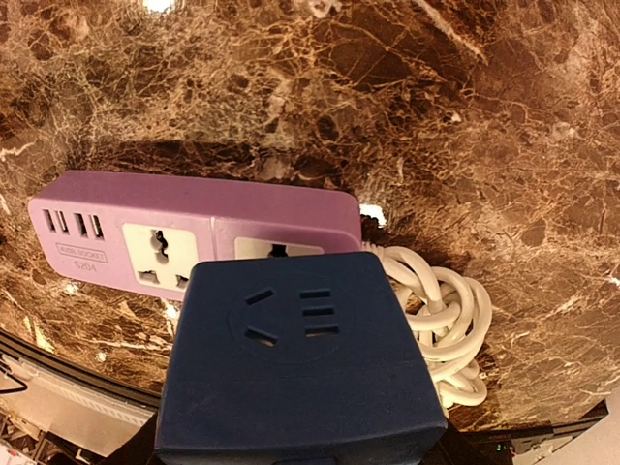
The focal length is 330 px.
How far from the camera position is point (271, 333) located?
2.97 inches

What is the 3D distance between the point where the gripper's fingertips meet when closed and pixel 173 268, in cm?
7.7

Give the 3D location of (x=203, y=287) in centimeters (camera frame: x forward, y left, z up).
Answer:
(8.8, 2.7, -1.5)

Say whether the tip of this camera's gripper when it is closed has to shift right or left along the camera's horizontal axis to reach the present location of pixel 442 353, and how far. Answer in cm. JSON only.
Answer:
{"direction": "right", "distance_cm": 6.5}

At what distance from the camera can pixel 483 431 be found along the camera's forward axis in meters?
0.065

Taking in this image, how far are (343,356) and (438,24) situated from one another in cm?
11.4

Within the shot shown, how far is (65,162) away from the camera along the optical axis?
0.143 m

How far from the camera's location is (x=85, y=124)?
13.1 centimetres

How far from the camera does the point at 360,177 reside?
0.136 meters

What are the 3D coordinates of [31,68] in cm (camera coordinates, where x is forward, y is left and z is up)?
(11.3, 13.5, 8.2)

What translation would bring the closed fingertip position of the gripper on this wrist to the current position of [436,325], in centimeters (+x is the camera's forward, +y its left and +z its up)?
(4.7, -6.2, 0.9)

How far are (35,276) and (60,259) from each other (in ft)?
0.349

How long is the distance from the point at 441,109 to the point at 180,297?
138mm

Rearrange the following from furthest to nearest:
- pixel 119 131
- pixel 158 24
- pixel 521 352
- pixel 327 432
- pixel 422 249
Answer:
pixel 521 352 > pixel 422 249 > pixel 119 131 > pixel 158 24 > pixel 327 432

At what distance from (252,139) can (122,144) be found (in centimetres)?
6.4

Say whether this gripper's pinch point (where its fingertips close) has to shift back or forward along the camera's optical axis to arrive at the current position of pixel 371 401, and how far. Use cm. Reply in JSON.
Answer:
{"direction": "back", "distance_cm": 3.3}

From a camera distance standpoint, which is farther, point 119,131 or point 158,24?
point 119,131

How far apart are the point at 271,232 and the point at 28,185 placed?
0.162 m

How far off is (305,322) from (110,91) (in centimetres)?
12.7

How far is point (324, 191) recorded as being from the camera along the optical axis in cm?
13.6

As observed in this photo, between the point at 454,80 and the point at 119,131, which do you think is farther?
the point at 119,131

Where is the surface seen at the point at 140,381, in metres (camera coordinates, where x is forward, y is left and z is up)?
(0.269, 0.152, -0.140)

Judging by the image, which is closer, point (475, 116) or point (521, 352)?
point (475, 116)

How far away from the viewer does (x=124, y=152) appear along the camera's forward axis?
13.8 centimetres

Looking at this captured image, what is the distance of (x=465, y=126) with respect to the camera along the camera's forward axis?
118 millimetres

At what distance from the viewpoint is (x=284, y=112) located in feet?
0.406

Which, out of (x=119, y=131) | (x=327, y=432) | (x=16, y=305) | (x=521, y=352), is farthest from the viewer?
(x=16, y=305)
